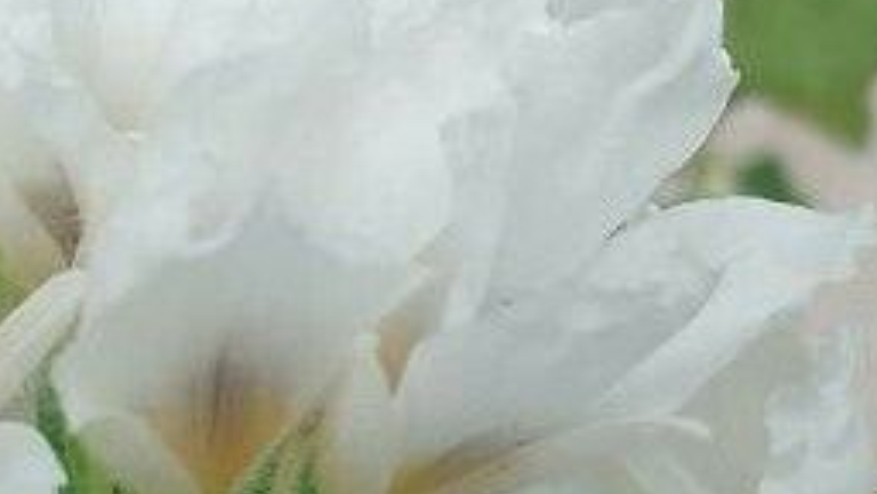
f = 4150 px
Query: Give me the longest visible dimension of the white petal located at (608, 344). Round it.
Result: 4cm
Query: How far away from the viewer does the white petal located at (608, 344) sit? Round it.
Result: 28cm
